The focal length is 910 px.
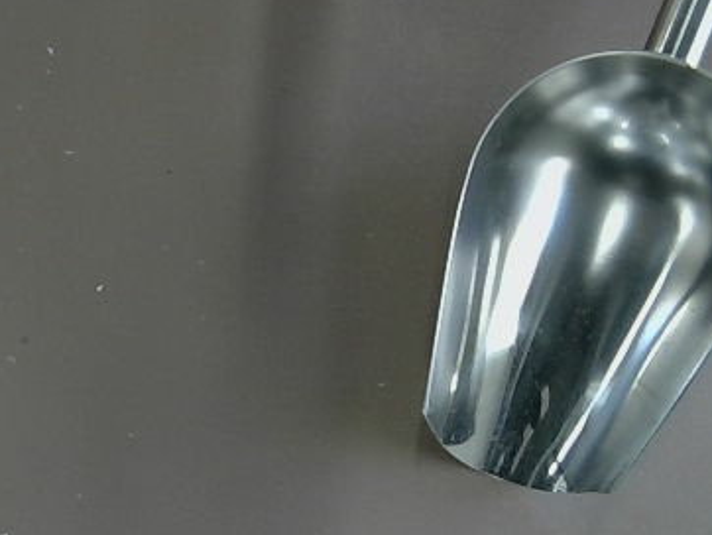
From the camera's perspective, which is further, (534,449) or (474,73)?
(474,73)

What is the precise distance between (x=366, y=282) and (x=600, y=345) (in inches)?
3.34

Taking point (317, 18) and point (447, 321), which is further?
point (317, 18)

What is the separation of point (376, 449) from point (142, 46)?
0.174 meters

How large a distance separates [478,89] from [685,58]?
2.97 inches

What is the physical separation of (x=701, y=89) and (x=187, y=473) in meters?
0.216

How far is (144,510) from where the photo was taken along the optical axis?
0.324 metres

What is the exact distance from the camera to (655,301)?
306 millimetres

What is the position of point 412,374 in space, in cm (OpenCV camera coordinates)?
(2.0, 3.9, 32.8)

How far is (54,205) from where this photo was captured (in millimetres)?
338

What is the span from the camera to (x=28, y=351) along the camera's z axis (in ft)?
1.089

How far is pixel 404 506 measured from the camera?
32.2cm

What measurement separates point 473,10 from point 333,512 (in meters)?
0.191

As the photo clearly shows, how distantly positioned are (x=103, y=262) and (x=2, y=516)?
0.099 meters

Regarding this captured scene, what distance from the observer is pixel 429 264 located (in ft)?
1.092

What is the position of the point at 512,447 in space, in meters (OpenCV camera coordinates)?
(0.054, 0.062, 0.313)

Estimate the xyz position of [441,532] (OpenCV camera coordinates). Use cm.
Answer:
(3.0, 9.4, 32.1)

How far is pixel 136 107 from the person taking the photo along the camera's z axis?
13.46 inches

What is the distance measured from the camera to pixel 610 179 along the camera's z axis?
1.027 ft

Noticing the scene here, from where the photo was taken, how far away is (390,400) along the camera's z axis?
0.327m

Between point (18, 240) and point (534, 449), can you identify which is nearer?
point (534, 449)
